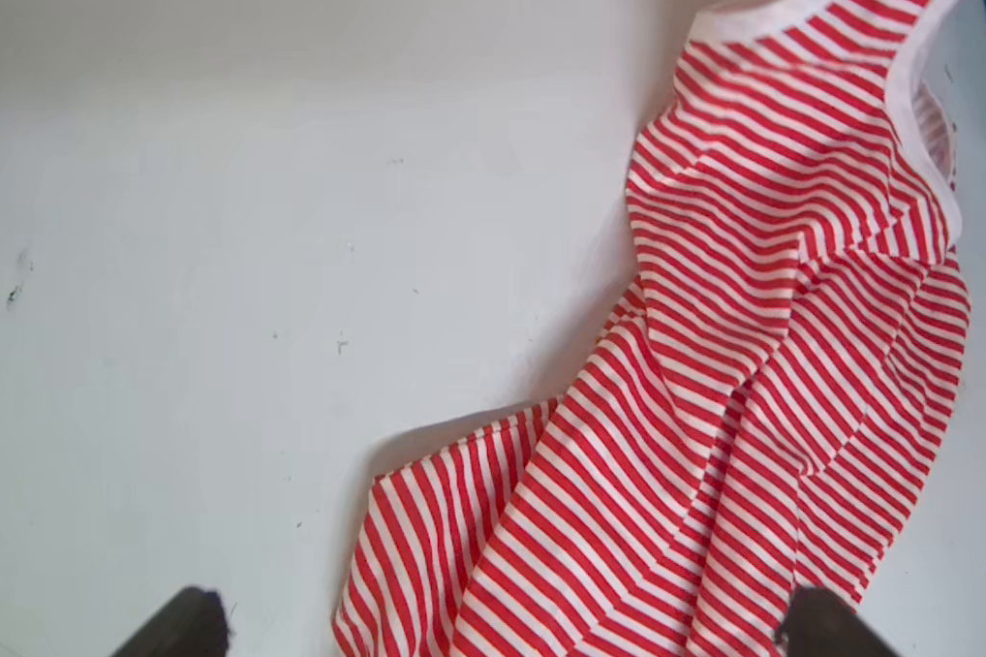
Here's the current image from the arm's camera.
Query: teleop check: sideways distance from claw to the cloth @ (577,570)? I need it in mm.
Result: 33 mm to the right
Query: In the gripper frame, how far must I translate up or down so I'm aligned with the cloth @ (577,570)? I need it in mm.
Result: 172 mm down
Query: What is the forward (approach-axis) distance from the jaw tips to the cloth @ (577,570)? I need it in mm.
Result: 146 mm
